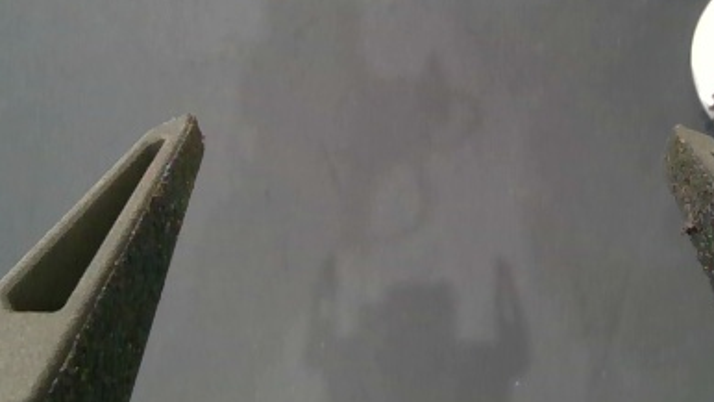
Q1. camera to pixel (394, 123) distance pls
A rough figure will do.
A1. 39 cm

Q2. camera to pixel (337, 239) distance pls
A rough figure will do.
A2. 39 cm

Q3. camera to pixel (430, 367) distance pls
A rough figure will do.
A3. 38 cm

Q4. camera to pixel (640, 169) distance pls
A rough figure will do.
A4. 38 cm

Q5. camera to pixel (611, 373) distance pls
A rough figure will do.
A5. 37 cm

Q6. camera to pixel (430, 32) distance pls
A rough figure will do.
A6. 39 cm

